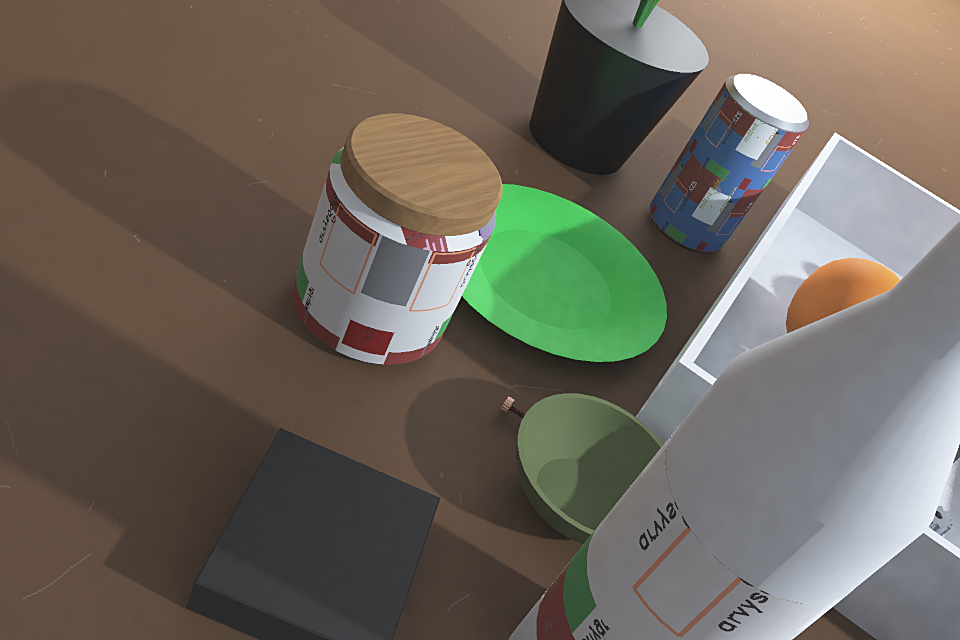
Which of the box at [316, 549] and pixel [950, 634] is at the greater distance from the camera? pixel [950, 634]
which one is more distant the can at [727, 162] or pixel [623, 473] the can at [727, 162]
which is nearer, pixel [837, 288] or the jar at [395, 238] the jar at [395, 238]
